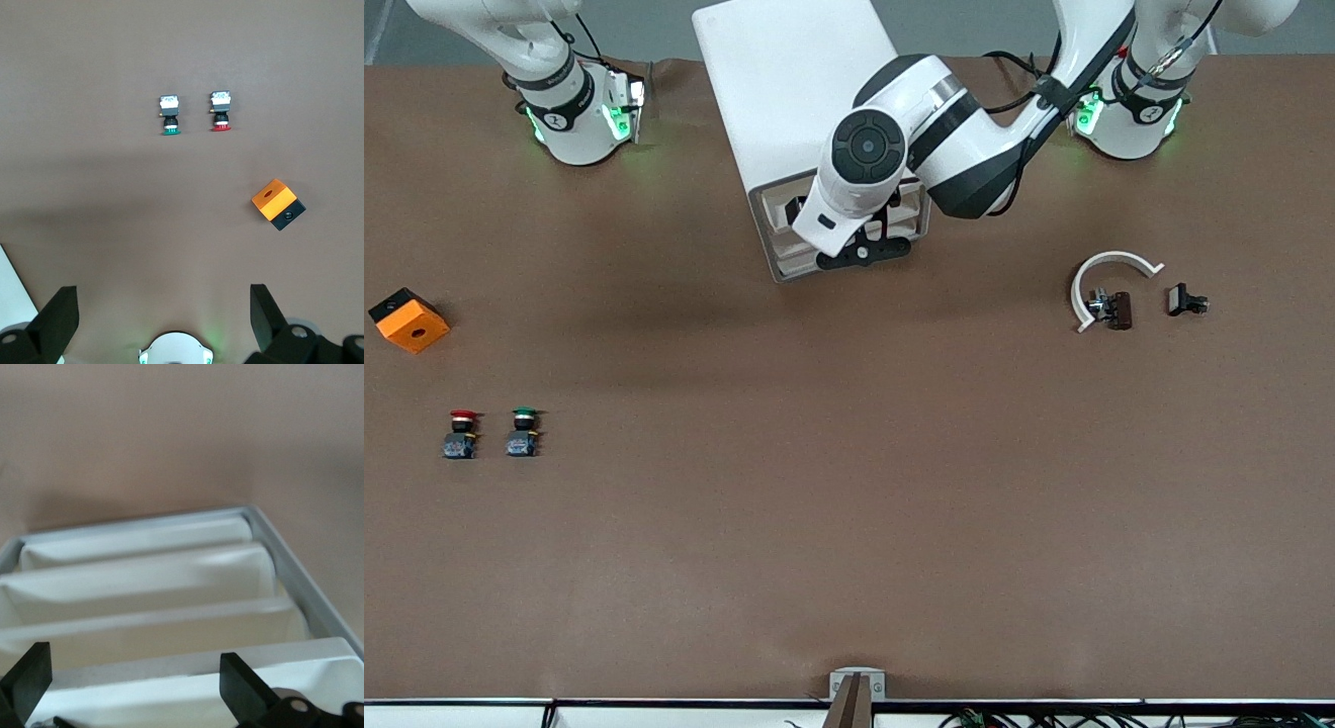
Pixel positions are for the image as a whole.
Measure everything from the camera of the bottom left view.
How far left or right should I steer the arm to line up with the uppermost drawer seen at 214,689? 0.044 metres to the right, approximately.
